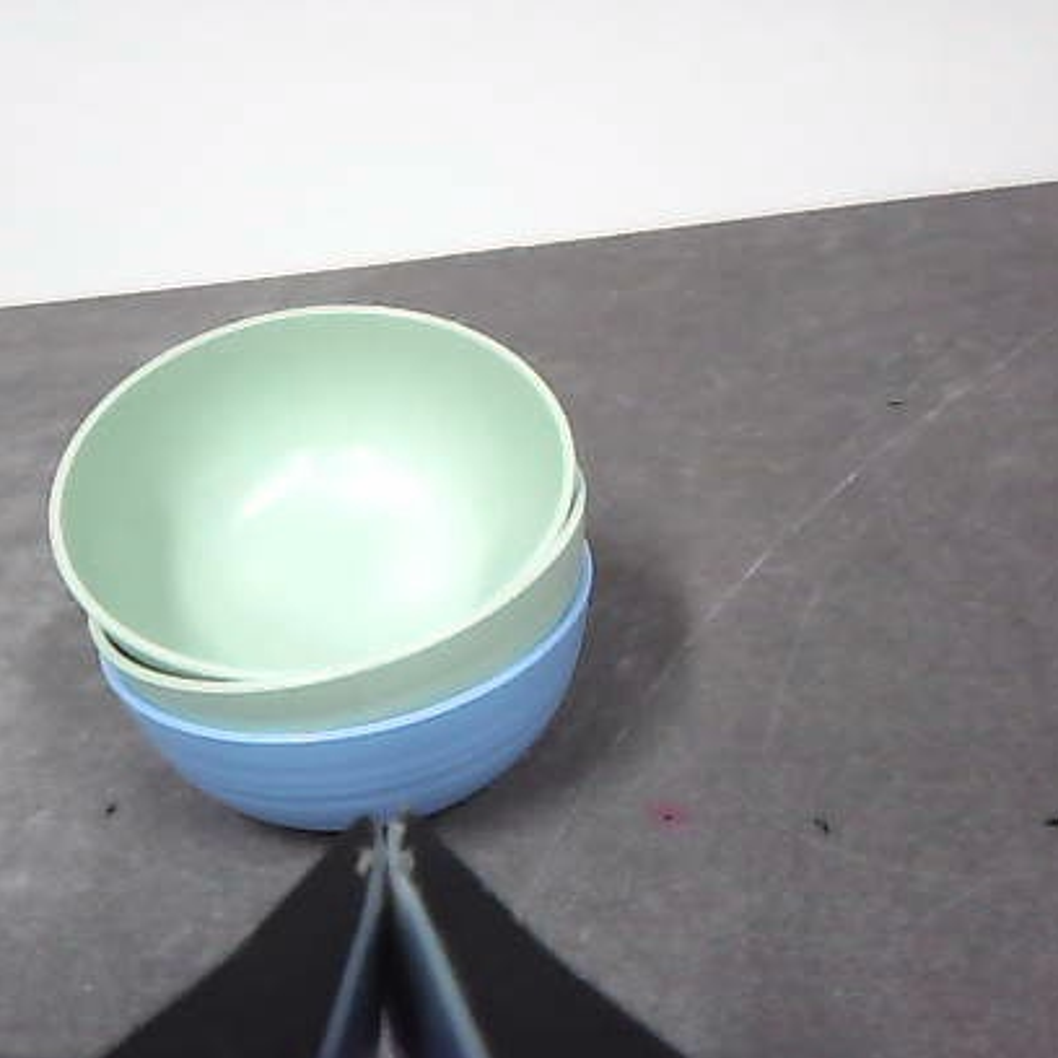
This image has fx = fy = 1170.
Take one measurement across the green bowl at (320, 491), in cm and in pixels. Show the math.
True size ≈ 13.1 cm
Edges: (53, 492), (571, 492)
Size in pixels = 571 - 53 = 518 px
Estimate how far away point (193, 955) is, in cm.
29.1
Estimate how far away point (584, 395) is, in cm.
53.4
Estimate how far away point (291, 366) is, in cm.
33.9
